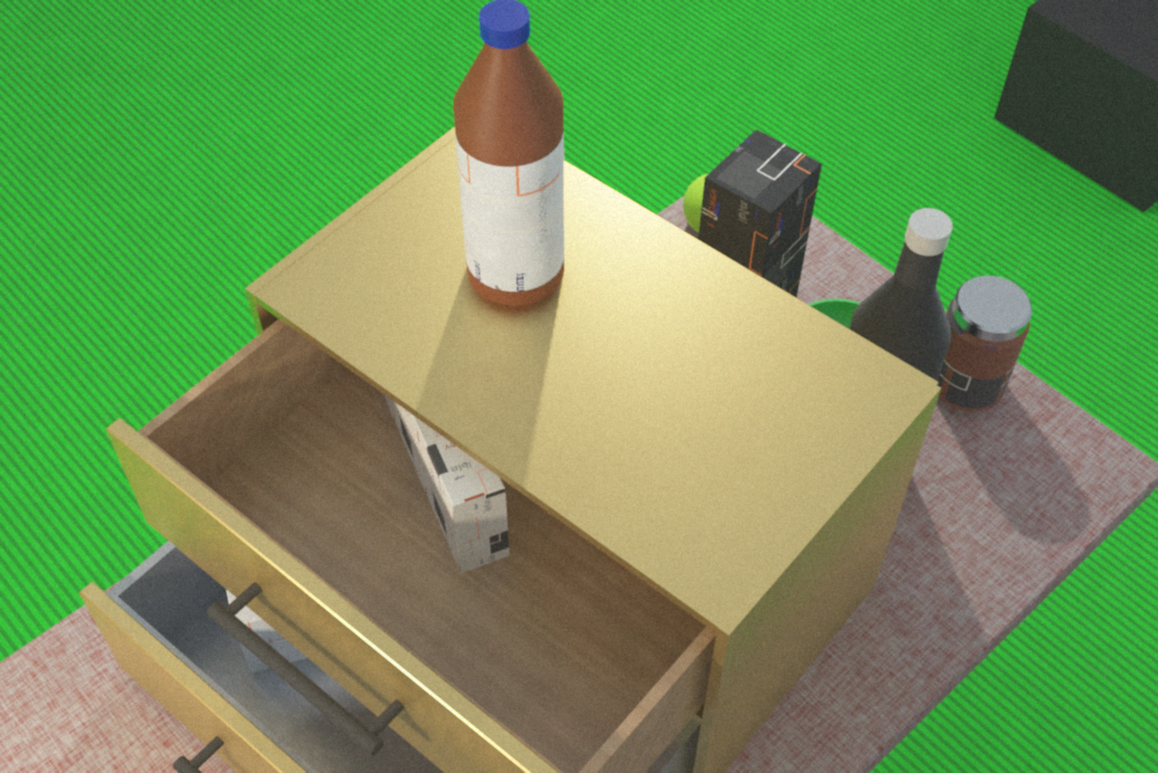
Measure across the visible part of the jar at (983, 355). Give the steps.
Physical size ≈ 12.3 cm
Opposite edges: (976, 411), (994, 276)
Apparent size = √((994 - 976)² + (411 - 276)²) = 136 px
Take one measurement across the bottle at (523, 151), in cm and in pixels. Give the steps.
Physical size ≈ 6.7 cm
Opposite edges: (457, 153), (563, 151)
Apparent size = √((563 - 457)² + (153 - 151)²) = 106 px
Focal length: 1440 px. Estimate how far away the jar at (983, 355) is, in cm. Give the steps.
Distance = focal length · physical size / apparent size = 1440 · 12.3 / 136 = 130.2 cm
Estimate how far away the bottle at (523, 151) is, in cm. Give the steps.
Distance = focal length · physical size / apparent size = 1440 · 6.7 / 106 = 91.0 cm
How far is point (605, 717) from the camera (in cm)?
96.0
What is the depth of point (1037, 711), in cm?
178.8
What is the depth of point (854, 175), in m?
2.36
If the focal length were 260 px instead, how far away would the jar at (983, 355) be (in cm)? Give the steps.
Distance = focal length · physical size / apparent size = 260 · 12.3 / 136 = 23.5 cm
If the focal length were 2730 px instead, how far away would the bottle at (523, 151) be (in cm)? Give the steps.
Distance = focal length · physical size / apparent size = 2730 · 6.7 / 106 = 172.6 cm
